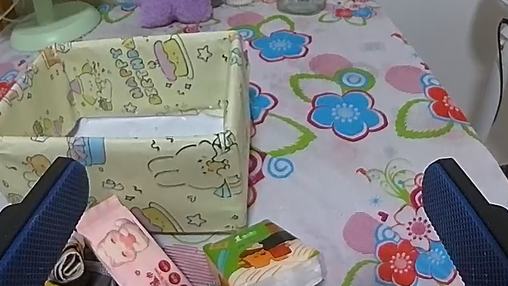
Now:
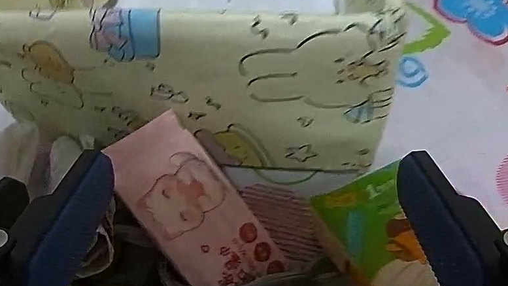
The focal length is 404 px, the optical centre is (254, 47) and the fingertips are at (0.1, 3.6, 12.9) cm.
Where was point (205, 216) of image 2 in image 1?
[137, 255]
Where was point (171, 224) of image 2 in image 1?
[116, 258]
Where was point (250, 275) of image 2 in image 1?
out of view
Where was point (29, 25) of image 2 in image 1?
[31, 145]
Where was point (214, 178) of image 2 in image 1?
[142, 233]
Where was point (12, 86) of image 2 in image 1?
[15, 183]
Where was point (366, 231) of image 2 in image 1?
[228, 258]
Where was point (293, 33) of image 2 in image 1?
[172, 147]
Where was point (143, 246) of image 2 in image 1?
[102, 273]
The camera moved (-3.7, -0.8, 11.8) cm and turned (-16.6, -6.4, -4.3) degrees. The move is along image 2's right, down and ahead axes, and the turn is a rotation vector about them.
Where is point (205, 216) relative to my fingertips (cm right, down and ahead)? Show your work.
Same point in image 1: (137, 255)
Lens distortion: too large to triangulate
Estimated depth ≈ 14.5 cm
Right of the camera ≈ -1.9 cm
Down from the camera ≈ 6.5 cm
From the fingertips = (right, down, depth) - fingertips = (-1.9, 6.5, 14.5) - (0.1, 3.6, 12.9) = (-2.0, 2.9, 1.6) cm
If I closed now, would that point be between the fingertips? no
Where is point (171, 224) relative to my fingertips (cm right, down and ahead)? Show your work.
Same point in image 1: (116, 258)
Lens distortion: too large to triangulate
Estimated depth ≈ 13.8 cm
Right of the camera ≈ -3.1 cm
Down from the camera ≈ 6.6 cm
From the fingertips = (right, down, depth) - fingertips = (-3.1, 6.6, 13.8) - (0.1, 3.6, 12.9) = (-3.2, 3.0, 0.9) cm
If I closed now, would that point be between the fingertips? no
